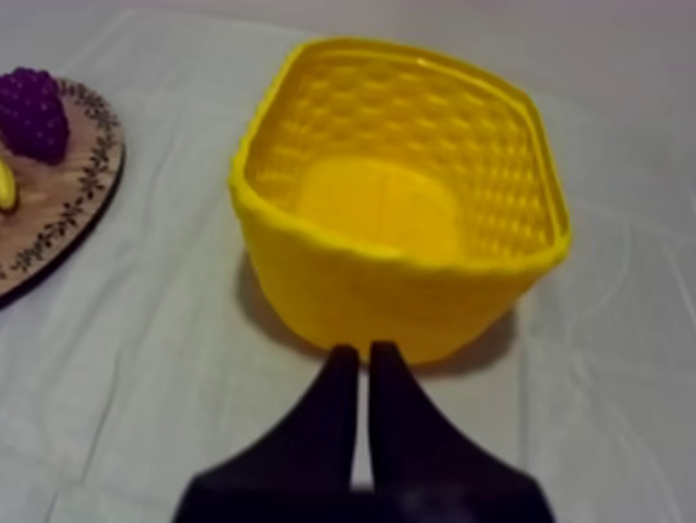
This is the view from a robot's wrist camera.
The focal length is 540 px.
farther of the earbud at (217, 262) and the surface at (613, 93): not visible
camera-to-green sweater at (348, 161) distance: green sweater not visible
Euclidean distance the surface at (518, 202) to the yellow basket at (361, 285): 0.152 m
